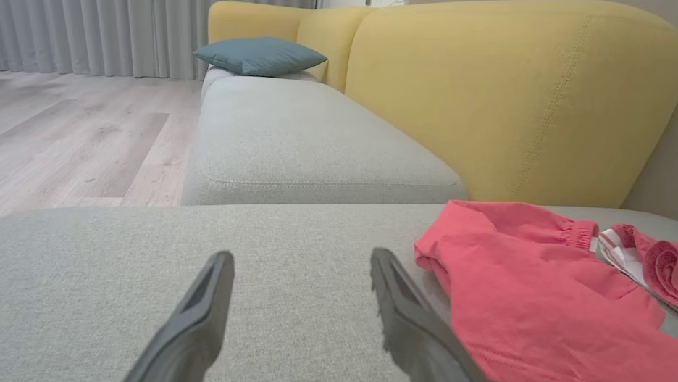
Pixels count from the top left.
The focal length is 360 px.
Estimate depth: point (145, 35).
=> about 317 cm
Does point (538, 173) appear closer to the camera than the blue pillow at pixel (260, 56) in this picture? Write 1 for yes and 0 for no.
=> 1
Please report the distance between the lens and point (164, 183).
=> about 128 cm
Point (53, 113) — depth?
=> about 193 cm
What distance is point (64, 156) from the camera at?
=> about 139 cm
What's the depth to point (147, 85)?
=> about 291 cm
